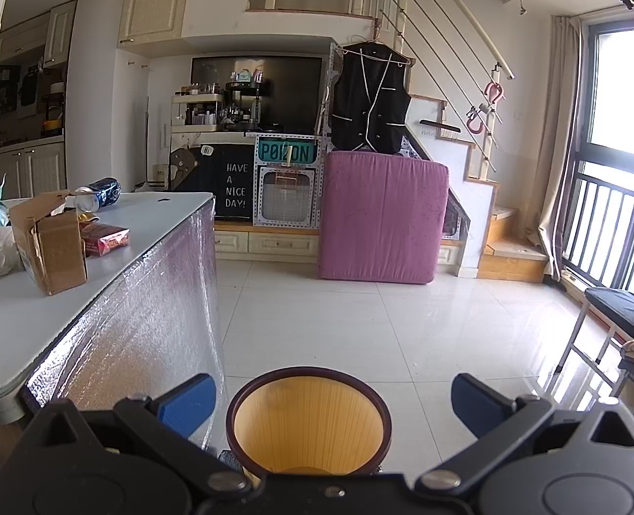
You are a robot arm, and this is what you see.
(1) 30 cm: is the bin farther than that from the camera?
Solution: yes
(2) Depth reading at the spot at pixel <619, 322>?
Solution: about 107 cm
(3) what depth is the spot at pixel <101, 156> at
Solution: about 212 cm
